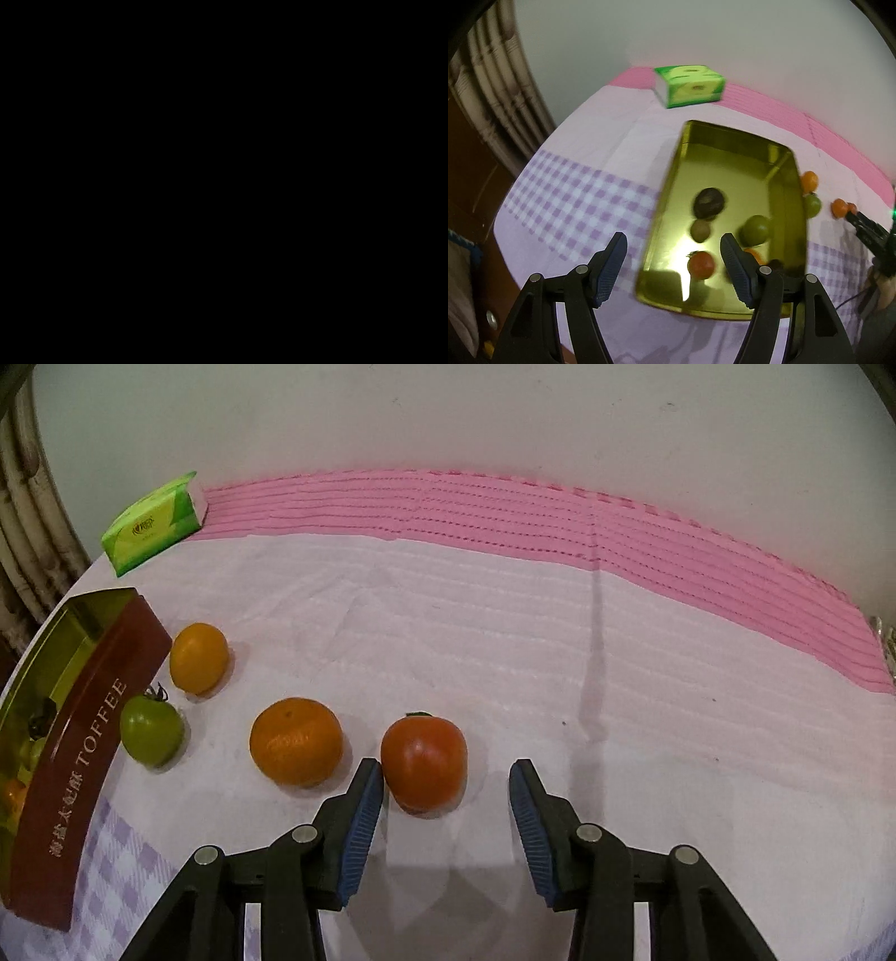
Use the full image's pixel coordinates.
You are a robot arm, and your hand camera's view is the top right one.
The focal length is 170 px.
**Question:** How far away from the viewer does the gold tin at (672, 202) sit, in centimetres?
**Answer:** 21.7 cm.

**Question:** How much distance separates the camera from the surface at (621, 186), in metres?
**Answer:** 0.227 m.

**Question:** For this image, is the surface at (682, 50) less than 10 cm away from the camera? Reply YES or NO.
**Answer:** NO.

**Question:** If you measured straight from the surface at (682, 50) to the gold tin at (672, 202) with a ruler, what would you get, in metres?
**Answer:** 0.431 m.

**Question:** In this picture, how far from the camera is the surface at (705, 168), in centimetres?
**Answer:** 24.5 cm.

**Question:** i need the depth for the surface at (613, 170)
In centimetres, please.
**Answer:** 24.0 cm.

